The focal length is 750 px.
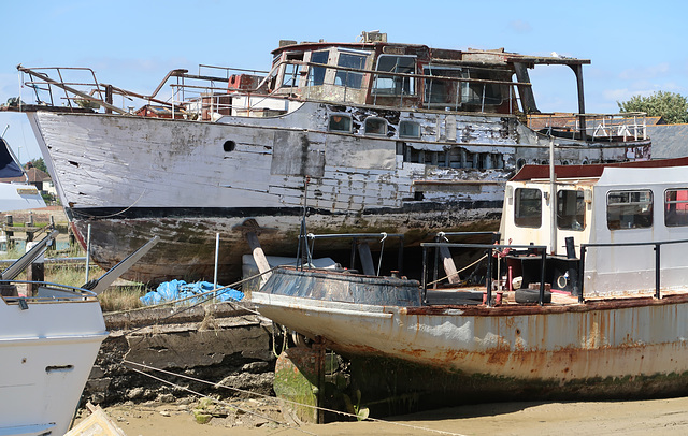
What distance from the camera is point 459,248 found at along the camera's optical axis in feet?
53.0

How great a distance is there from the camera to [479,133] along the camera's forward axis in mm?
15375

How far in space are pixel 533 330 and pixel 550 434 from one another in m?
1.40

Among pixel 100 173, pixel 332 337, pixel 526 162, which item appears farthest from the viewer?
pixel 526 162

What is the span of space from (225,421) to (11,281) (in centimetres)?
348

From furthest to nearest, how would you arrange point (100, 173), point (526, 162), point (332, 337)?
point (526, 162), point (100, 173), point (332, 337)

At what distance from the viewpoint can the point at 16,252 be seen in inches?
634

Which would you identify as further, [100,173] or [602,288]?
[100,173]

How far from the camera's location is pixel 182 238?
13.6 metres

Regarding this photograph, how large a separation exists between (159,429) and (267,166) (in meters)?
5.51

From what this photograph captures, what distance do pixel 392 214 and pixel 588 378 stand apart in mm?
5651

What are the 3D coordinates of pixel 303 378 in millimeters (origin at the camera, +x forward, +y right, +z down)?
(10227, -551, 2197)

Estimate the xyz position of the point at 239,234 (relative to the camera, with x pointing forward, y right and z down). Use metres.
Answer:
(13.94, -1.95, 0.31)

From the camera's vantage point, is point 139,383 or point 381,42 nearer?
point 139,383

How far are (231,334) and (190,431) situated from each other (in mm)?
1995

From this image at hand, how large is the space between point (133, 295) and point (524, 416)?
6485mm

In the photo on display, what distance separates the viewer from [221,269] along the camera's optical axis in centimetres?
1452

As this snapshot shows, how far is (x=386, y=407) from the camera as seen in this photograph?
10.1 metres

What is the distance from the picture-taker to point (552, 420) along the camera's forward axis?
9555 mm

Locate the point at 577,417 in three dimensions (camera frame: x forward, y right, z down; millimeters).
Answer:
(9695, 3030, 2584)

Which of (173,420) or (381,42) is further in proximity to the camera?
(381,42)

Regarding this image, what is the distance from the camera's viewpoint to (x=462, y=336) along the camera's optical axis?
31.2ft

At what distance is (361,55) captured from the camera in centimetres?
1475
